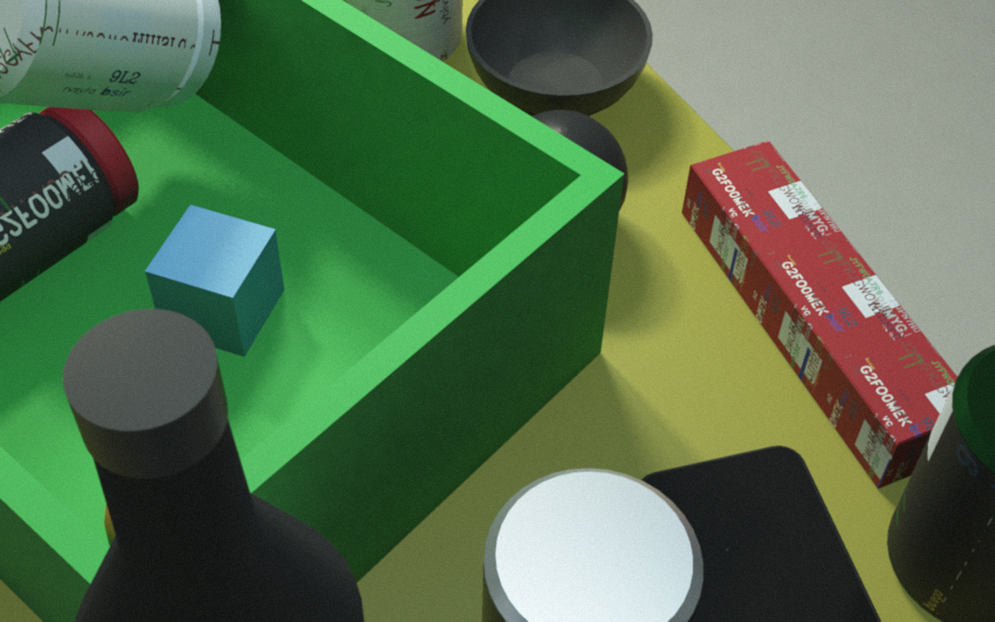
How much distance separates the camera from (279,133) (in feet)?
2.366

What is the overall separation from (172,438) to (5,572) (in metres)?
0.326

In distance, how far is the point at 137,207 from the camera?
707 mm

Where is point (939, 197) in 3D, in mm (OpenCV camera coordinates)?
(547, -141, 1726)

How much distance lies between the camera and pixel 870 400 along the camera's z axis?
0.600 meters

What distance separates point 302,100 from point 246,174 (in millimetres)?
62

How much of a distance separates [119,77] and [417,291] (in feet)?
0.556

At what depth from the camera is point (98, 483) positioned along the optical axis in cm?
60.4

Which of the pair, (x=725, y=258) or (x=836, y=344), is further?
(x=725, y=258)

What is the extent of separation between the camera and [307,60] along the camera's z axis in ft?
2.159

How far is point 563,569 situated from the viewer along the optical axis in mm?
463

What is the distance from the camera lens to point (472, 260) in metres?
0.664

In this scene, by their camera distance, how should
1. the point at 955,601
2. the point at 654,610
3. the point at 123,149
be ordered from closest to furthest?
1. the point at 654,610
2. the point at 955,601
3. the point at 123,149

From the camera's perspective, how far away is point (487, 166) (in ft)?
1.993

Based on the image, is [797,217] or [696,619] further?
[797,217]

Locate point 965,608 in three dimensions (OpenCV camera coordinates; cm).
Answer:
(18.6, 11.9, 55.6)
